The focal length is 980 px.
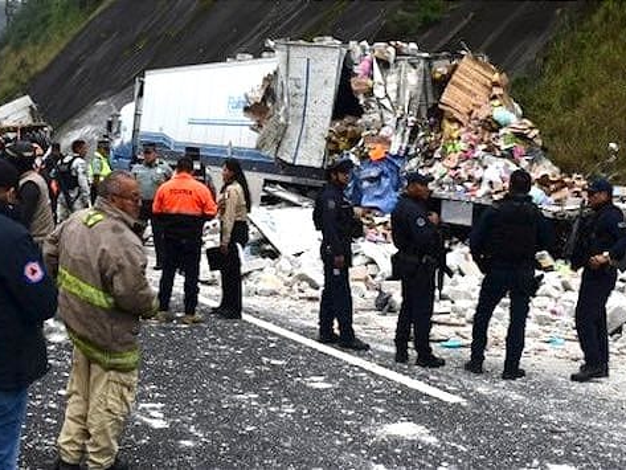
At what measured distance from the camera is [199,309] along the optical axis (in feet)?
32.8

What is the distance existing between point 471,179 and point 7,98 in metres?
56.7

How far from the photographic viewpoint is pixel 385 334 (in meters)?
9.50

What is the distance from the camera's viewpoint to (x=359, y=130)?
18199 millimetres

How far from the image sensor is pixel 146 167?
37.4 ft

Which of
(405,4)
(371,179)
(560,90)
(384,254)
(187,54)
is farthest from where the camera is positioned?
(187,54)

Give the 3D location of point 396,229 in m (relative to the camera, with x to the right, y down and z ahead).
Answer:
(0.66, -0.04, 7.82)

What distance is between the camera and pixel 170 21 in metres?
55.7

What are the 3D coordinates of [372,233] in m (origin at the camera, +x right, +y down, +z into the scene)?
(0.96, -0.02, 15.77)

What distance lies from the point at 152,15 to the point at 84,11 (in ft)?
59.9

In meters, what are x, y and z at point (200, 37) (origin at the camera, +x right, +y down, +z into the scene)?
(-5.69, -9.97, 49.56)

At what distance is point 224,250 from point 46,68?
2444 inches

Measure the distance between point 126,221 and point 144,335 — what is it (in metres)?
3.82

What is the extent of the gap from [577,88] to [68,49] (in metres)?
51.5

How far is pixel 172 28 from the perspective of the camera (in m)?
54.2

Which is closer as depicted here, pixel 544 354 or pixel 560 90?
pixel 544 354

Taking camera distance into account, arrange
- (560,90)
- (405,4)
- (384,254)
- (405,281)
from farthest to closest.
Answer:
(405,4), (560,90), (384,254), (405,281)

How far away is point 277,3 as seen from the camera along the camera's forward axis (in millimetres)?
45640

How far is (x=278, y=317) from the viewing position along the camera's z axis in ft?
32.6

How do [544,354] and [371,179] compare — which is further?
[371,179]

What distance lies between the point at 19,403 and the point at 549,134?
1745cm

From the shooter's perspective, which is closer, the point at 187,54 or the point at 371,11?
the point at 371,11

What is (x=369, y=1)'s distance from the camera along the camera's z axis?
1455 inches
